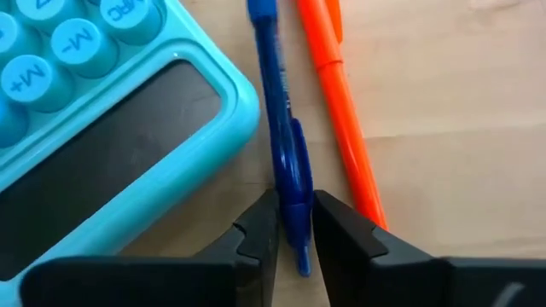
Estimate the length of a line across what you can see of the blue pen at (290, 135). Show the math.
True size: about 1.2 cm
Opposite edges: (270, 139), (302, 134)
Apparent size = sqrt((302 - 270)^2 + (139 - 134)^2) = 32 px
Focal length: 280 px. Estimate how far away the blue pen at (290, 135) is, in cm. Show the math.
Distance = focal length * true size / apparent size = 280 * 1.2 / 32 = 10.5 cm
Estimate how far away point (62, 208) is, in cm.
8.7
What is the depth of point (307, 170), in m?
0.101
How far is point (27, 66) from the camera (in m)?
0.088
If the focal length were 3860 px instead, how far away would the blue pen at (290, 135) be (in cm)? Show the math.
Distance = focal length * true size / apparent size = 3860 * 1.2 / 32 = 144.8 cm
